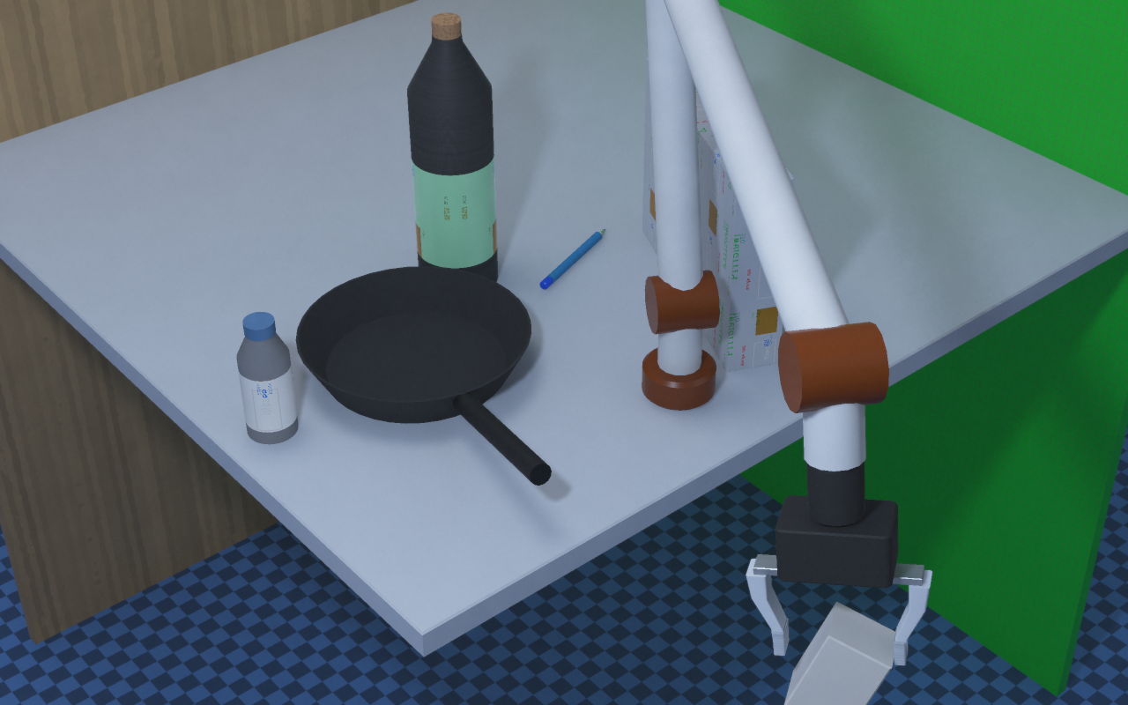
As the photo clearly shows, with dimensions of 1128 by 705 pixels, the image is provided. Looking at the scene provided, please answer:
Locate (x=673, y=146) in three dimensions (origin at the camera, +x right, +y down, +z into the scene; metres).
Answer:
(0.103, -0.193, 1.642)

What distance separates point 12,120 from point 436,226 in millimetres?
668

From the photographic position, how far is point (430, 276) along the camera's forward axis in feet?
6.167

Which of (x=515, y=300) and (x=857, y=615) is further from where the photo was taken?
(x=515, y=300)

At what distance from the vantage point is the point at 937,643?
2609mm

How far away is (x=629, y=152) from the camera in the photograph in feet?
7.116

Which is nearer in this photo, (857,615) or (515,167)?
(857,615)

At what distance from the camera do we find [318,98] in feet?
7.514

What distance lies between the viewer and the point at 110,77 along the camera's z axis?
225.9cm

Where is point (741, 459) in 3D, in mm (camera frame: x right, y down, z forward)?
(173, 104, 1703)

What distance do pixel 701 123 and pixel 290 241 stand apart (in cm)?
52.2

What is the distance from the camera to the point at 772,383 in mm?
1784

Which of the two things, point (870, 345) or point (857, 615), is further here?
point (857, 615)

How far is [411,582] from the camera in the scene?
155.0 cm

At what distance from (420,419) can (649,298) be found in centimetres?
25.5

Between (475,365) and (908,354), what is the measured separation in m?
0.451

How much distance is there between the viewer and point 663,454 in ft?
5.554

